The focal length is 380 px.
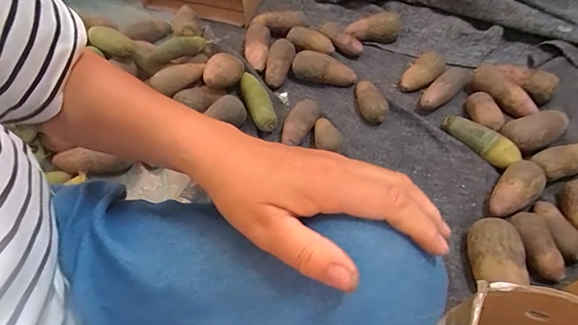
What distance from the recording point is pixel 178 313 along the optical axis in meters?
0.24

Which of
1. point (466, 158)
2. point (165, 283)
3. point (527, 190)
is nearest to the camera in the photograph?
point (165, 283)

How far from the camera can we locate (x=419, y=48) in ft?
3.64

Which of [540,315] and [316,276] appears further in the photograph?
[540,315]

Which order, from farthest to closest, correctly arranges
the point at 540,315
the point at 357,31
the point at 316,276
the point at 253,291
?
1. the point at 357,31
2. the point at 540,315
3. the point at 253,291
4. the point at 316,276

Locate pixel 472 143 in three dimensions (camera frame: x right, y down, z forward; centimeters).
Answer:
(42.3, -4.4, 87.9)

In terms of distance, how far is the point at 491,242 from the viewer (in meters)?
0.68

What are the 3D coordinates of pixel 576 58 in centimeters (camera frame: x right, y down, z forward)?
(82.3, -29.9, 109.2)

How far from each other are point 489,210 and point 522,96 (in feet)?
1.10

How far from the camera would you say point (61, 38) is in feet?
0.94

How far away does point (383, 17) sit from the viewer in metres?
1.09

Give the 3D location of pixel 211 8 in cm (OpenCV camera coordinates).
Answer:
(-24.5, -48.8, 120.7)

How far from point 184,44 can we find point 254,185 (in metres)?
0.86

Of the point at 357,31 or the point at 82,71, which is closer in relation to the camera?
the point at 82,71

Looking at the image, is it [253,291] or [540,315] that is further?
[540,315]

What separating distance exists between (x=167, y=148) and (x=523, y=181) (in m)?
0.75

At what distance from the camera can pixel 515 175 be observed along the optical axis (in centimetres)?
77.4

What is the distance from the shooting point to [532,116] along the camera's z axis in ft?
2.90

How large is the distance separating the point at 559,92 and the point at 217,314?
1.15m

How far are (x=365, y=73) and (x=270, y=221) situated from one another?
93.7cm

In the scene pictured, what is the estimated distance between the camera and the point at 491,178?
0.84m

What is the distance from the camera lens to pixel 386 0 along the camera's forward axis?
1209mm

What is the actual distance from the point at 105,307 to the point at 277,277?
6.25 inches
